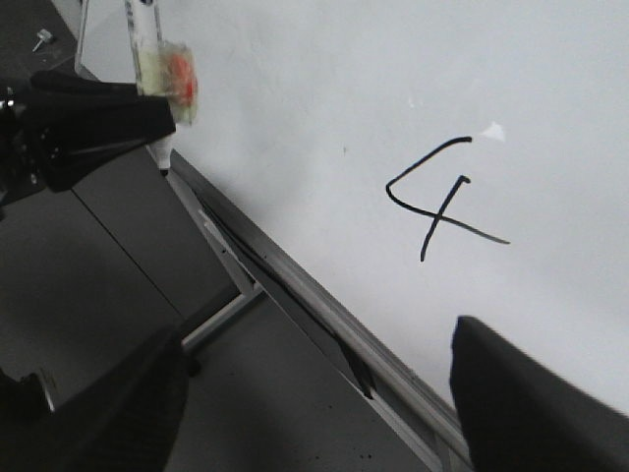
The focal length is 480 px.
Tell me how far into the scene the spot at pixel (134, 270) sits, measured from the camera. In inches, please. 44.7 in
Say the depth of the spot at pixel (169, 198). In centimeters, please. 108.7 cm
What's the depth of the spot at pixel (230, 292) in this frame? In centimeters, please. 135.8 cm
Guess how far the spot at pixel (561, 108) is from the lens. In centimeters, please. 23.4 cm
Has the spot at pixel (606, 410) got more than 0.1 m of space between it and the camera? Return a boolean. false
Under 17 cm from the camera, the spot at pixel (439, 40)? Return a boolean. false
